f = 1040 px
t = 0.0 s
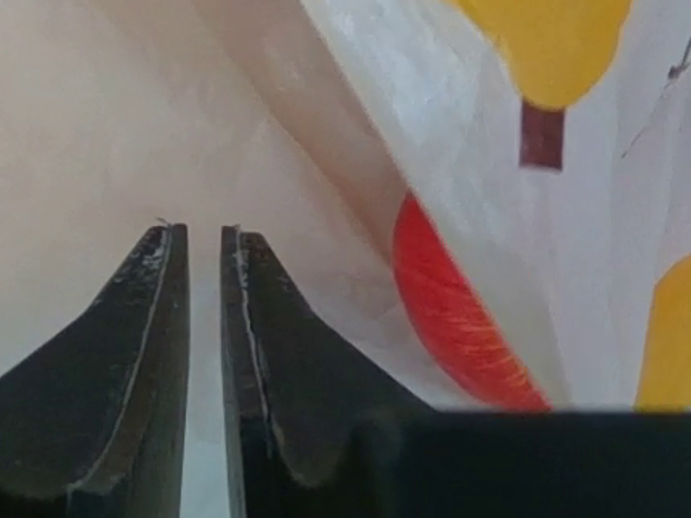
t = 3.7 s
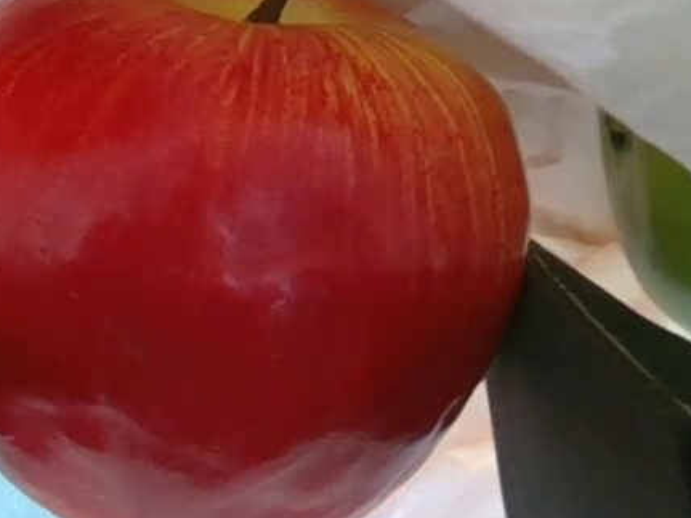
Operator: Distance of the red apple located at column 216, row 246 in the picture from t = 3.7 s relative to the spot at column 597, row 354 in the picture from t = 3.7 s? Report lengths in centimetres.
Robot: 3.8 centimeters
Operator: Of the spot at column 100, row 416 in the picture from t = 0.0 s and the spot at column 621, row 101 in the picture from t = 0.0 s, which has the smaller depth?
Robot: The spot at column 100, row 416 in the picture from t = 0.0 s
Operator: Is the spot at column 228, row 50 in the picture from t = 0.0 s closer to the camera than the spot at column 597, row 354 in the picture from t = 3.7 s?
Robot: No
